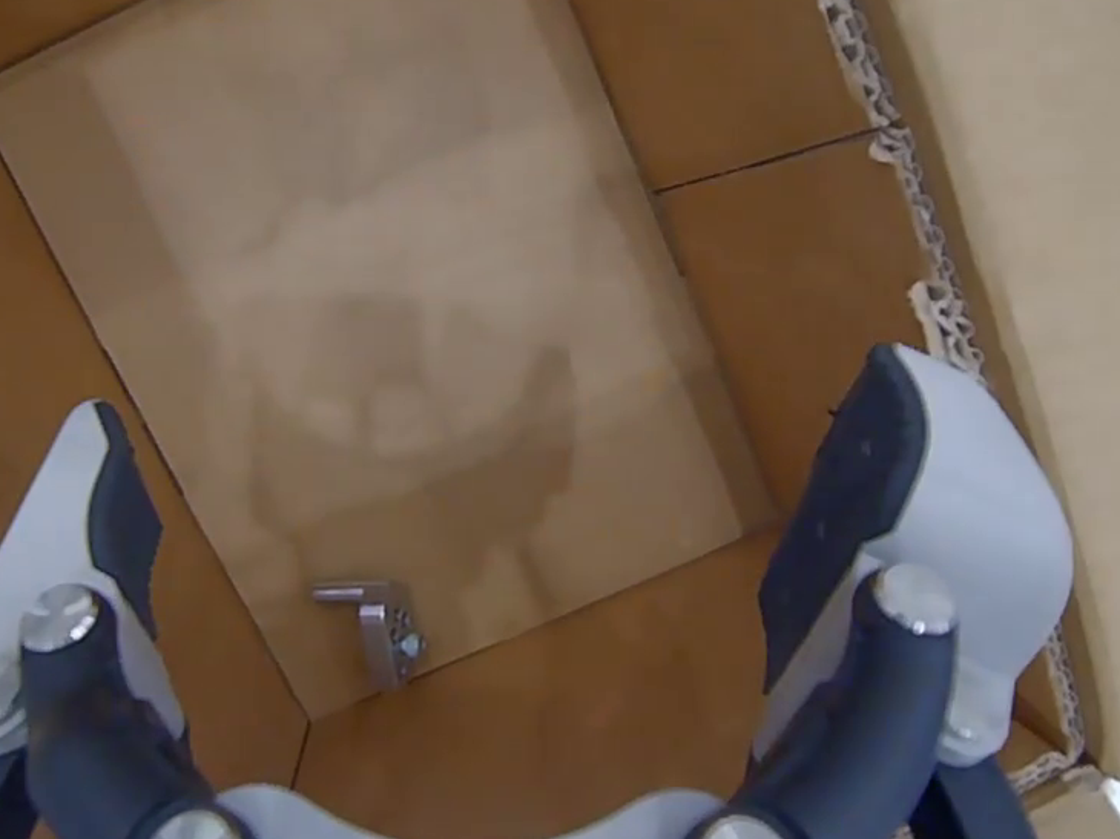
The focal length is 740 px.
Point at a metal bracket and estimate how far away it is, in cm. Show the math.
Location: (388, 628)
Endpoints: (352, 581), (413, 667)
Apparent size = sqrt((413 - 352)**2 + (667 - 581)**2) = 105 px
Real size ~ 4.3 cm
Distance from the camera = focal length * real size / apparent size = 740 * 4.3 / 105 = 30.3 cm
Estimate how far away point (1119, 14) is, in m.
0.120
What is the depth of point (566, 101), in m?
0.277
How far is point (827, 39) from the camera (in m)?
0.139
